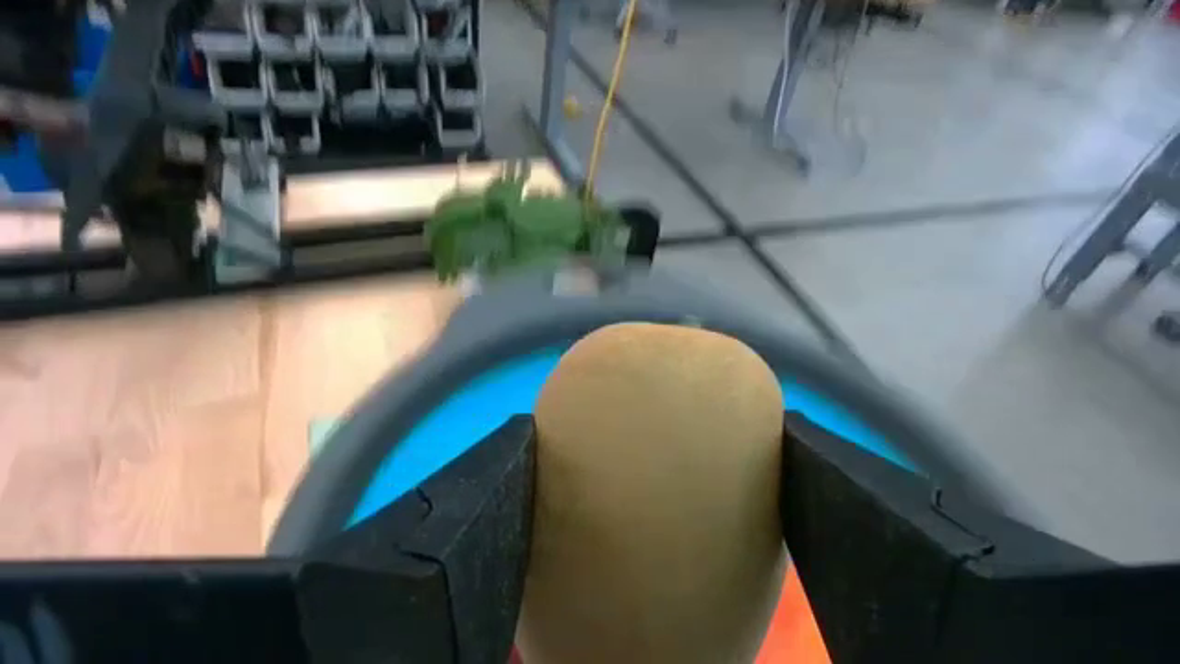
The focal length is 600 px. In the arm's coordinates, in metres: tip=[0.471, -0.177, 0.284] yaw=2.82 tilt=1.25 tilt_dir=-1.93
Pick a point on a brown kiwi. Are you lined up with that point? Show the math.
Brown kiwi: pixel (659, 482)
Going straight down, the gripper lands at: (650, 438)
Error right in the image ~ -0.002 m
Error up in the image ~ -0.017 m
Image right, in the arm's axes = (cos(yaw), sin(yaw)) = (cos(2.82), sin(2.82)) = (-0.949, 0.316)
Image up, in the arm's axes = (-sin(yaw), cos(yaw)) = (-0.316, -0.949)
Move = error right * image right + error up * image up = -0.002 * (-0.949, 0.316) + (-0.017) * (-0.316, -0.949) = (0.007, 0.016) m
Goal = tip + move = (0.471, -0.177) + (0.007, 0.016) = (0.478, -0.161) m
Length of the move = sqrt(0.007**2 + 0.016**2) = 0.017 m
Lined up (within 0.02 m)? 0.017 < 0.02, so yes
